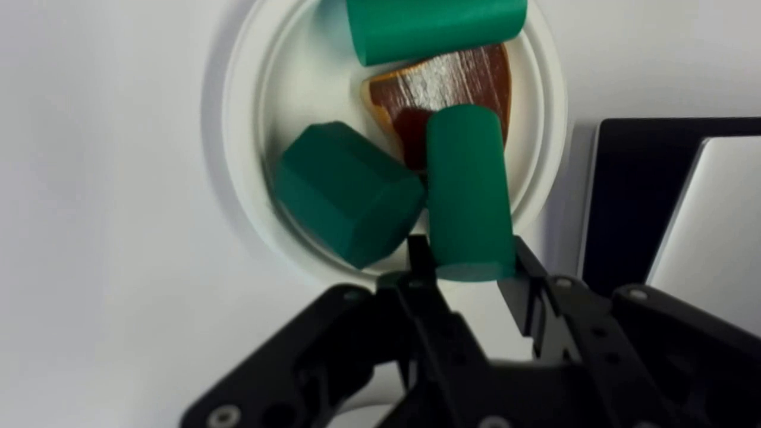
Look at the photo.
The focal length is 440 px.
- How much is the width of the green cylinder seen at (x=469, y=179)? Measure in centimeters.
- about 2.8 cm
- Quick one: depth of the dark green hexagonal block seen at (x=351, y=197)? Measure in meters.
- about 0.144 m
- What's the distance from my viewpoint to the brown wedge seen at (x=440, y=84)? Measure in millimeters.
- about 173 mm
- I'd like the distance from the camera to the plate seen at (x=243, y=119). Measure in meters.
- about 0.162 m
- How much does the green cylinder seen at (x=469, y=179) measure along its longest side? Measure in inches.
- about 2.5 in
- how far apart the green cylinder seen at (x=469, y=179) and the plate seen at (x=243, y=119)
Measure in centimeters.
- about 8.5 cm
